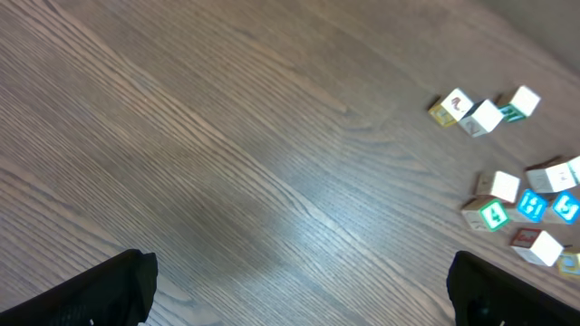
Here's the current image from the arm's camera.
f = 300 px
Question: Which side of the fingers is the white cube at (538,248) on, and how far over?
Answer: right: 29 cm

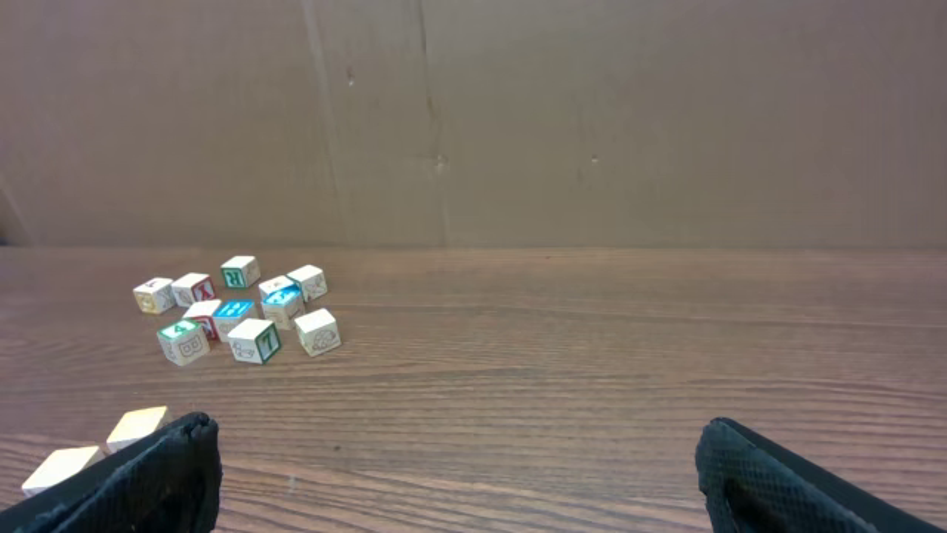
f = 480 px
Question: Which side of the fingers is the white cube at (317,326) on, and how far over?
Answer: left: 14 cm

